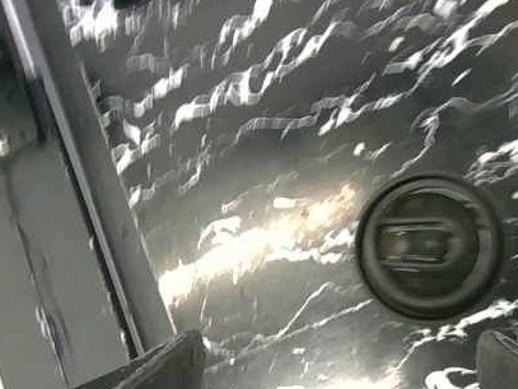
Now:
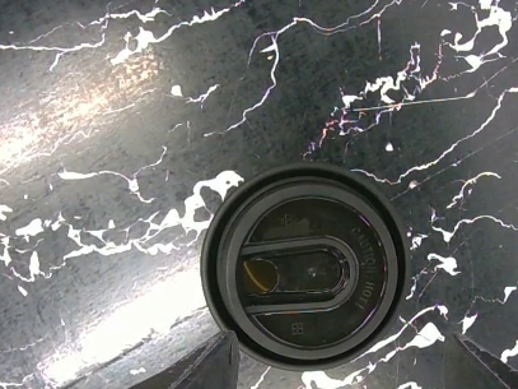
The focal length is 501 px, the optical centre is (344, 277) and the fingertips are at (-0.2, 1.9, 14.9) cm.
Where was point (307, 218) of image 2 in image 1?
[429, 206]
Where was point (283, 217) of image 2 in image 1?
[412, 203]
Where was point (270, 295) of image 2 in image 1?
[397, 256]
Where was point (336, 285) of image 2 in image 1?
[446, 254]
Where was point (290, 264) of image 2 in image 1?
[414, 237]
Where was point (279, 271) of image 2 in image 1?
[405, 241]
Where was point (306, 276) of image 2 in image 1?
[425, 246]
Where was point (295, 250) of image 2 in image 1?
[419, 226]
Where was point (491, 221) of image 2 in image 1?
out of view
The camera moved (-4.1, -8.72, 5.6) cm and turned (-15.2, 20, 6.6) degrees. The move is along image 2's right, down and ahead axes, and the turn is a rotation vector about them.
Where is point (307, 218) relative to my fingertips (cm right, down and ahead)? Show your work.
Match in image 1: (429, 206)
Lens distortion: small
Corrected for the turn = (429, 206) rotated by (15.2, -20, -6.6) degrees = (233, 60)
Shift in y = 60 - 218 = -158 px
Pixels from centre = 60 - 277 = -217 px
Depth = (focal length * move down - pixels from centre * move ahead) / shift = (501 * (-8.72) - (-217) * 5.6) / (-158) = (-4368.72 - (-1215.2)) / (-158) = -3153.52 / (-158) = 20.0 cm
Right of the camera = (x - centre x) * depth / focal length = (307 - 344) * 20.0 / 501 = -1.5 cm
Down from the camera = (y - centre y) * depth / focal length = (218 - 277) * 20.0 / 501 = -2.4 cm
Offset = (right, down, depth) - fingertips = (-1.5, -2.4, 20.0) - (-0.2, 1.9, 14.9) = (-1.3, -4.3, 5.1) cm
Between the fingers? no
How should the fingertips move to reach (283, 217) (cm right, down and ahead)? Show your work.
Match in image 1: (412, 203)
Lens distortion: small
Corrected for the turn = (412, 203) rotated by (15.2, -20, -6.6) degrees = (214, 57)
Shift in y = 57 - 217 = -160 px
Pixels from centre = 57 - 277 = -220 px
Depth = (focal length * move down - pixels from centre * move ahead) / shift = (501 * (-8.72) - (-220) * 5.6) / (-160) = (-4368.72 - (-1232)) / (-160) = -3136.72 / (-160) = 19.6 cm
Right of the camera = (x - centre x) * depth / focal length = (283 - 344) * 19.6 / 501 = -2.4 cm
Down from the camera = (y - centre y) * depth / focal length = (217 - 277) * 19.6 / 501 = -2.3 cm
Offset = (right, down, depth) - fingertips = (-2.4, -2.3, 19.6) - (-0.2, 1.9, 14.9) = (-2.2, -4.2, 4.7) cm
Between the fingers? no
